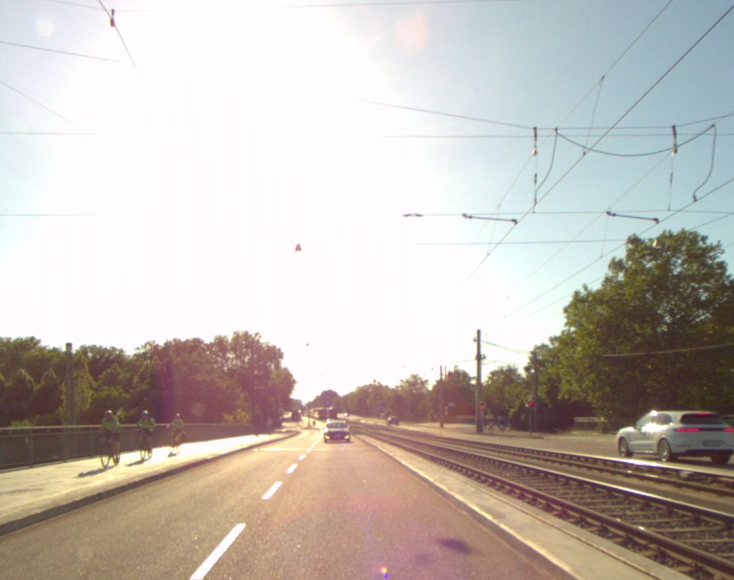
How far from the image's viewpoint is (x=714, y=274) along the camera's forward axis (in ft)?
142

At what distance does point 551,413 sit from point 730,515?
61267mm

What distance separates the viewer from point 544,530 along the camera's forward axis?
287 inches

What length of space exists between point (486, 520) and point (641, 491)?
4378 mm

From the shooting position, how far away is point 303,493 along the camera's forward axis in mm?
12631

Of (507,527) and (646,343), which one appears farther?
(646,343)

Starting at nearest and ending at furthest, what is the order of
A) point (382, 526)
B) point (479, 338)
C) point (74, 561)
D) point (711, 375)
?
point (74, 561) → point (382, 526) → point (711, 375) → point (479, 338)

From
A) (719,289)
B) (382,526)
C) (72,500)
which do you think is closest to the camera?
(382,526)

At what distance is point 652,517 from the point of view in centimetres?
903

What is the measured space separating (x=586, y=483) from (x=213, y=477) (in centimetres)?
999

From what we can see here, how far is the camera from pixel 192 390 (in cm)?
7432

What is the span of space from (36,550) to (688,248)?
4622cm

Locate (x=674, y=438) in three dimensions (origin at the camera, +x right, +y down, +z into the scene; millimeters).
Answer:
(9425, 4628, 19356)

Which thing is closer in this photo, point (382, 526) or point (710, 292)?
point (382, 526)

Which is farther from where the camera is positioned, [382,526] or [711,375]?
[711,375]

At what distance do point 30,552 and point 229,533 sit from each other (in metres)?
2.61

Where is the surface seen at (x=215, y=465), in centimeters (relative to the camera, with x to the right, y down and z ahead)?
(-535, 617, 2113)

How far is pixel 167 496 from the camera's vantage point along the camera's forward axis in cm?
1283

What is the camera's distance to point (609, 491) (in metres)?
11.7

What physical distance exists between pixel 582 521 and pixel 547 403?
64.1 metres

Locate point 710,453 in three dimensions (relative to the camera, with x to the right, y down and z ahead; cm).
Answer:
(976, 473, 1794)

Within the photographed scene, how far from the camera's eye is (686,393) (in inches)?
1601

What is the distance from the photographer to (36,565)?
22.1 feet
